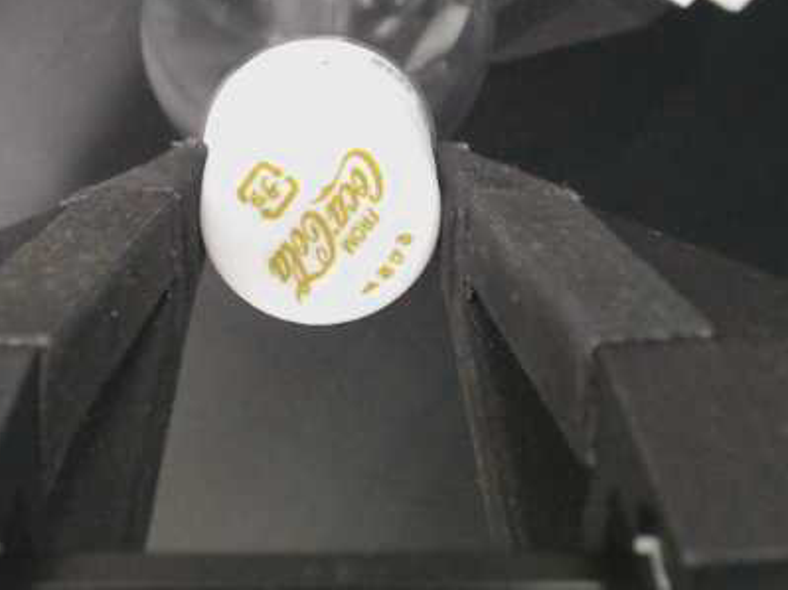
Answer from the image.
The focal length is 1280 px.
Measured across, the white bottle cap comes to 2.8 cm.
